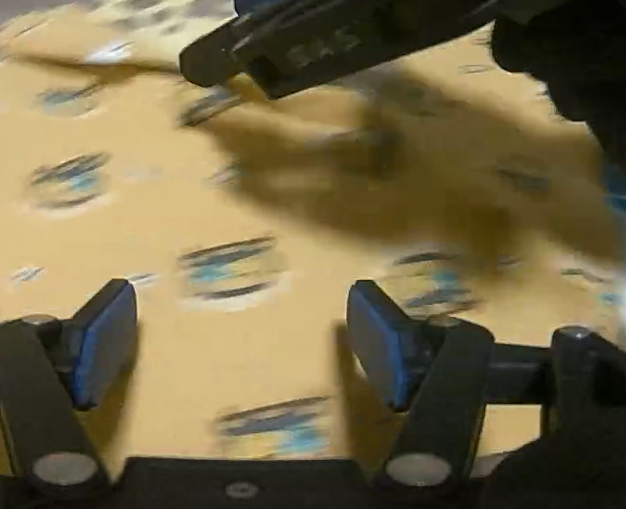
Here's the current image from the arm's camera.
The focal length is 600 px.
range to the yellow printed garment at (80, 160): 0.23 m
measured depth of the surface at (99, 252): 0.20 m
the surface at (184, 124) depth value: 0.26 m
